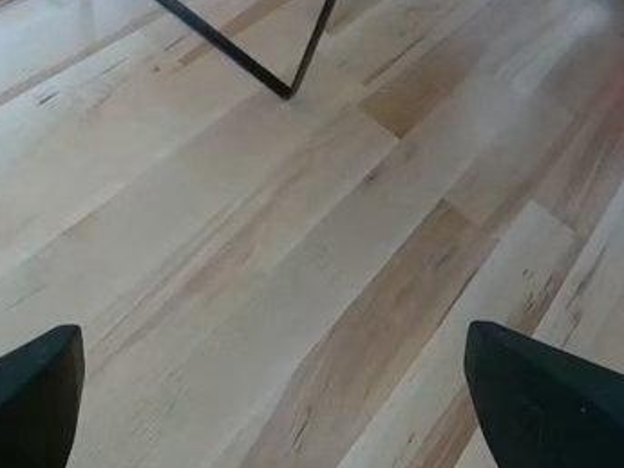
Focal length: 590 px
Is the spot at (404, 197) located more distant from the camera compared to the spot at (378, 11)? Yes or no? Answer: No.
The spot at (216, 170) — depth? Tell me briefly. Answer: About 13.5 inches.
What is the depth value of the spot at (429, 365)? Tell me briefly. Answer: Maybe 12.6 inches.
